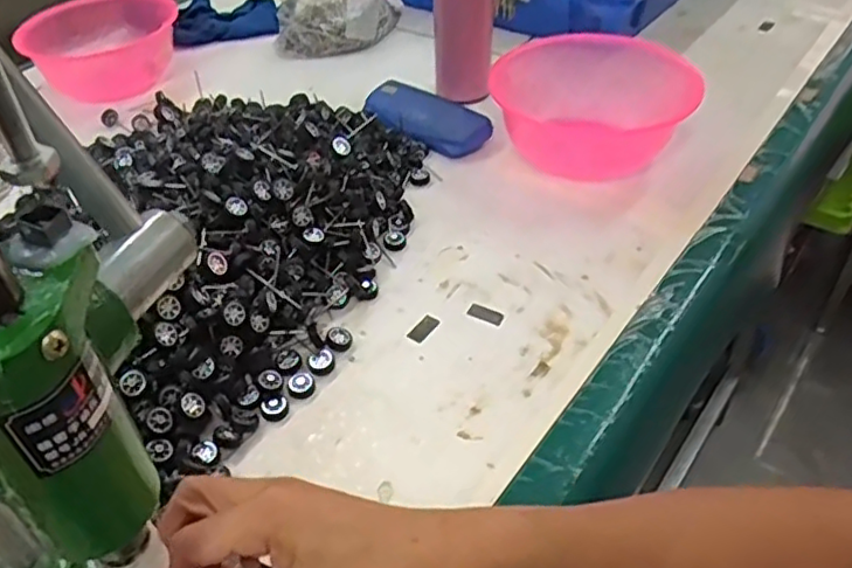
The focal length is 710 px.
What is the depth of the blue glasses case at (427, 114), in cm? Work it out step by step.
Endpoints: (368, 94), (484, 145)
True size: about 13.6 cm
Size in pixels = sqrt((484 - 368)^2 + (145 - 94)^2) = 127 px
Depth = focal length * true size / size in pixels = 710 * 13.6 / 127 = 76.0 cm
